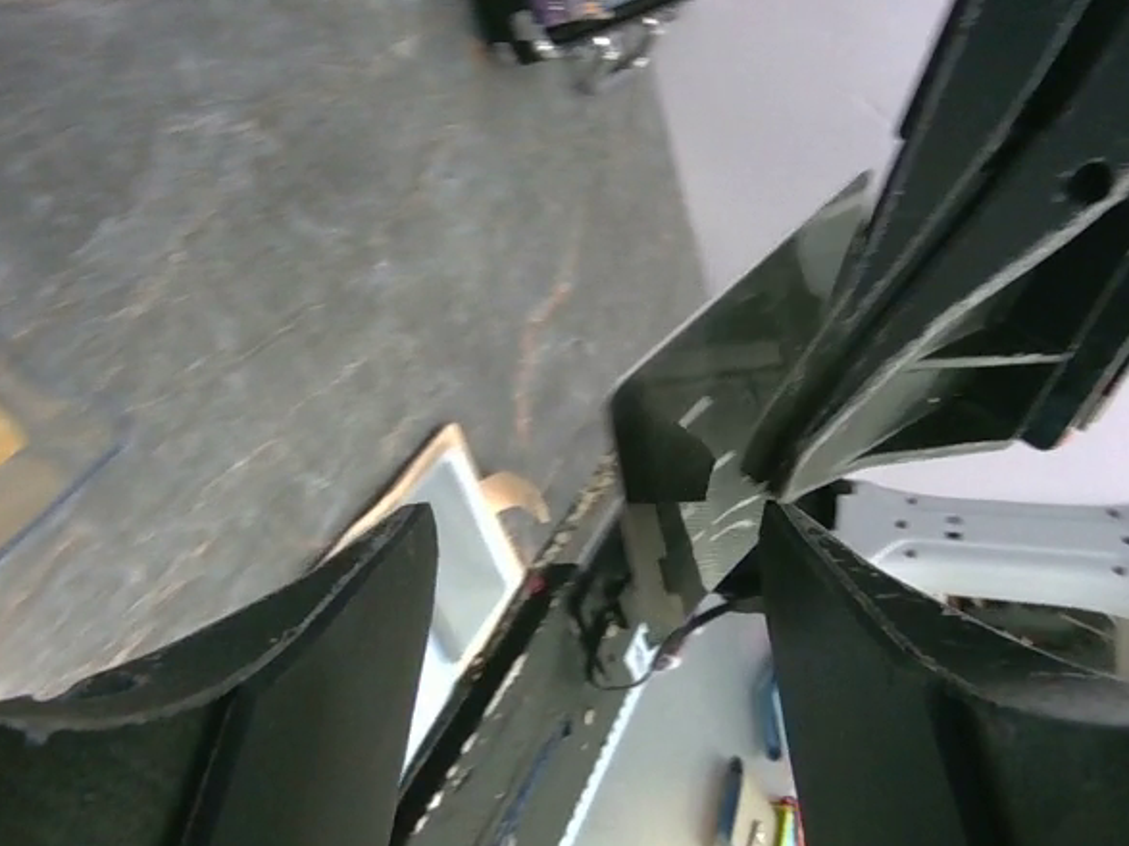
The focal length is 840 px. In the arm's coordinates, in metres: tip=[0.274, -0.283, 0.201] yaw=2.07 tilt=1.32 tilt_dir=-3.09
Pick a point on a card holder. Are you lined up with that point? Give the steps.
Card holder: at (574, 6)
Where the gripper would land if lowered straight down: (31, 538)
Offset right in the picture ≈ 0.233 m
Offset up in the picture ≈ 0.310 m
Picture right, in the arm's axes = (cos(yaw), sin(yaw)) = (cos(2.07), sin(2.07)) = (-0.479, 0.878)
Picture up, in the arm's axes = (-sin(yaw), cos(yaw)) = (-0.878, -0.479)
Move = offset right * picture right + offset up * picture up = 0.233 * (-0.479, 0.878) + 0.310 * (-0.878, -0.479) = (-0.384, 0.056) m
Goal = tip + move = (0.274, -0.283) + (-0.384, 0.056) = (-0.110, -0.227) m
Distance to move = sqrt((-0.384)^2 + 0.056^2) = 0.388 m
Lined up (within 0.02 m)? 0.388 >= 0.02, so no
